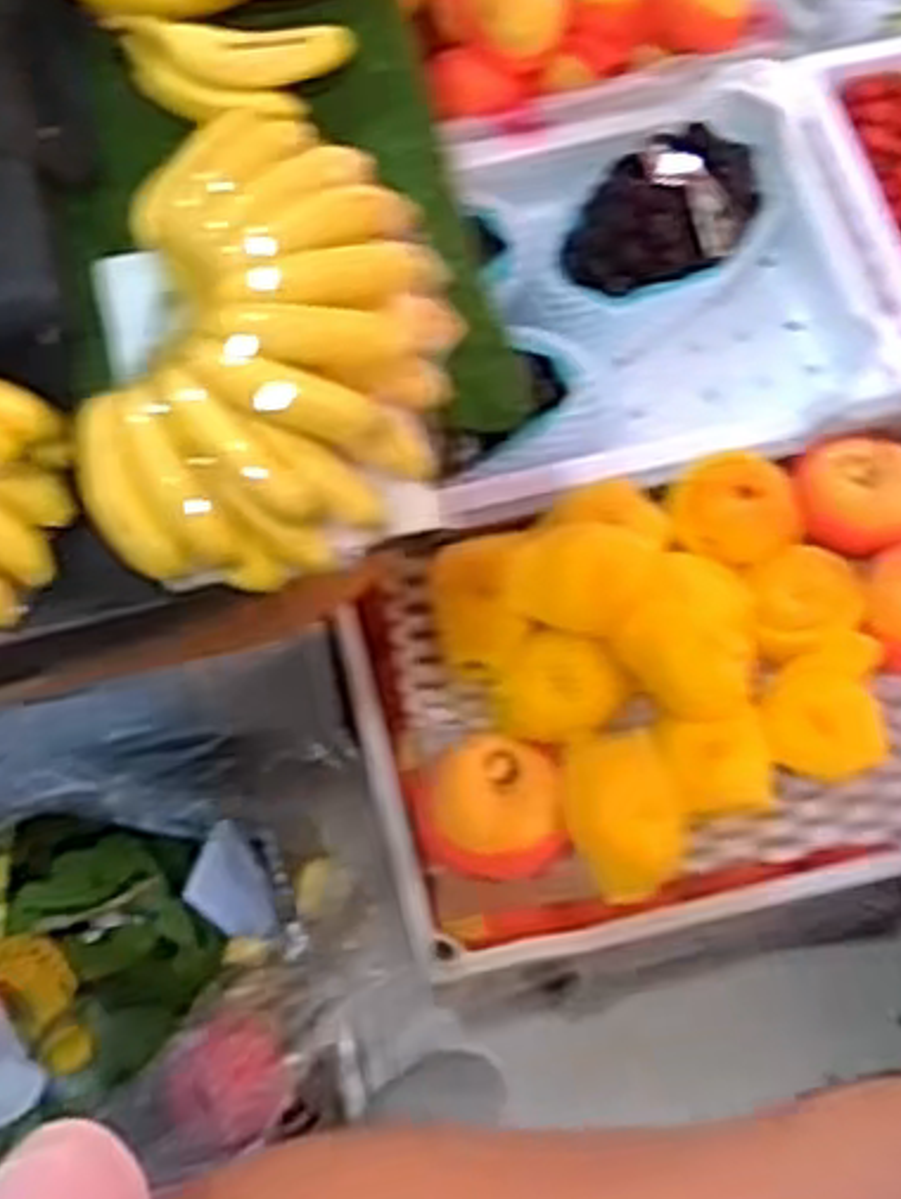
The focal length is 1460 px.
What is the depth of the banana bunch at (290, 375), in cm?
75.3
